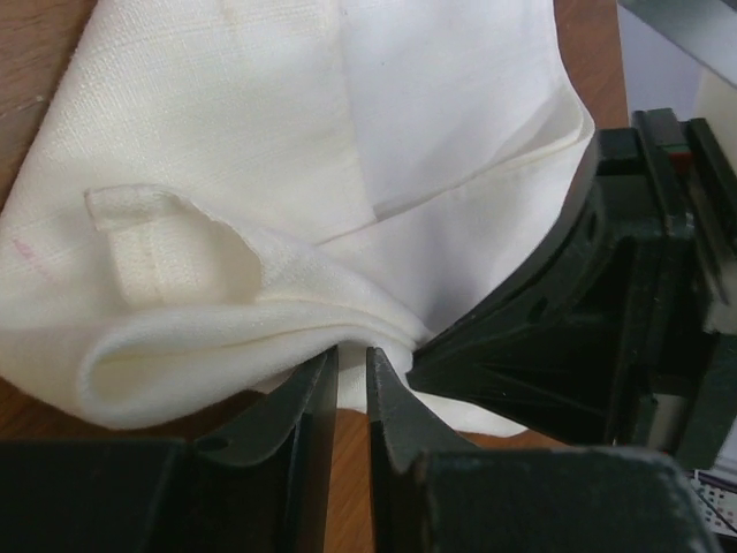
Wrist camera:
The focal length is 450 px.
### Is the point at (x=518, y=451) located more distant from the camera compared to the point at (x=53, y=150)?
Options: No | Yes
No

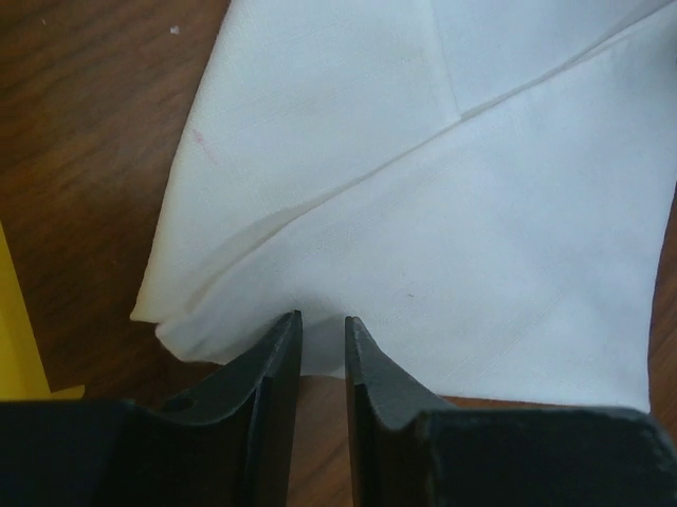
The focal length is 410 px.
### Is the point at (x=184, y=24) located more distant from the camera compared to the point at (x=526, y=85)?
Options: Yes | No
No

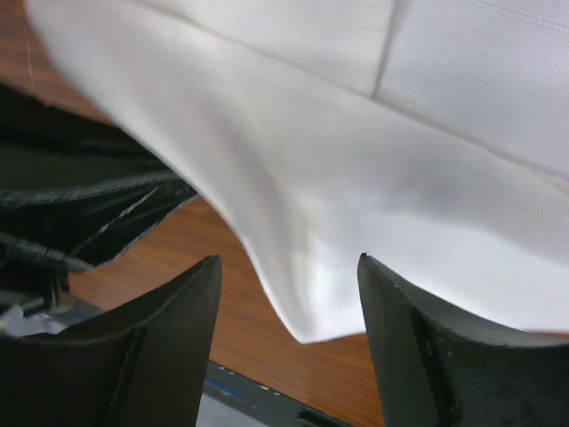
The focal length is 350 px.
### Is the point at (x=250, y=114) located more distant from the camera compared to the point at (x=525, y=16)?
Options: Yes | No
Yes

